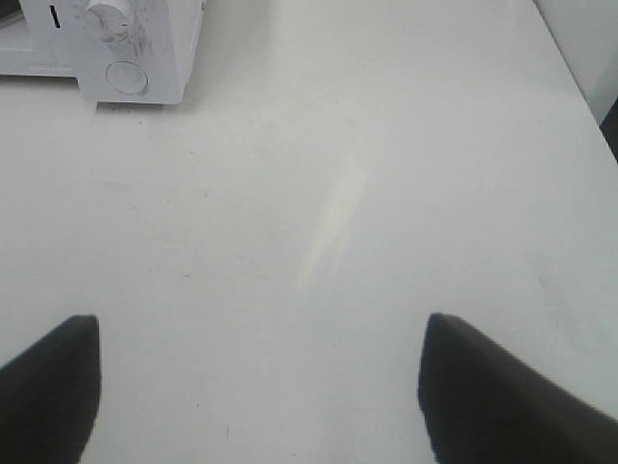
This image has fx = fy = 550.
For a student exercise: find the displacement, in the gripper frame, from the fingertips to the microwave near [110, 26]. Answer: 11.2 cm left, 5.0 cm up and 36.2 cm forward, gripper frame.
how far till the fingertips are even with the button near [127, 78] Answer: 40.5 cm more.
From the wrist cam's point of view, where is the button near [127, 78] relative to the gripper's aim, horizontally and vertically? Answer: You'd go 11.2 cm left and 0.4 cm up.
